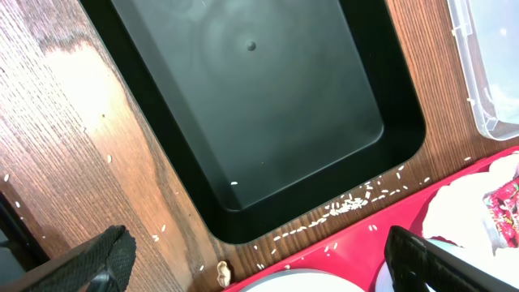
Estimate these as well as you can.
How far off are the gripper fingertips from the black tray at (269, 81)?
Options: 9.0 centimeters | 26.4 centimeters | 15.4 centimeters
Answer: 15.4 centimeters
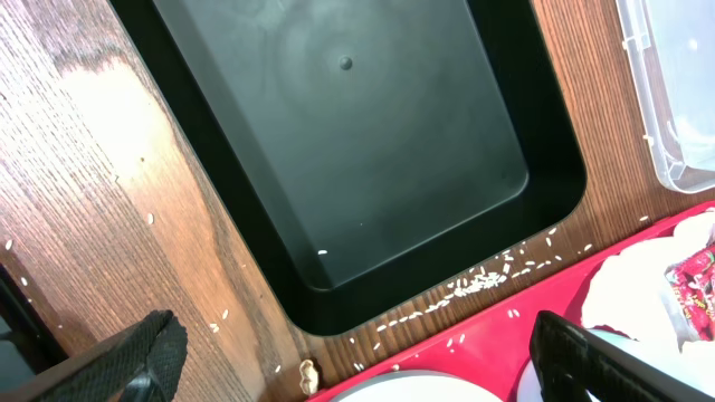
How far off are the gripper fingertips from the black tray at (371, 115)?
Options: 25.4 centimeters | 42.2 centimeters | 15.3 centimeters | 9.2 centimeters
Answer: 15.3 centimeters
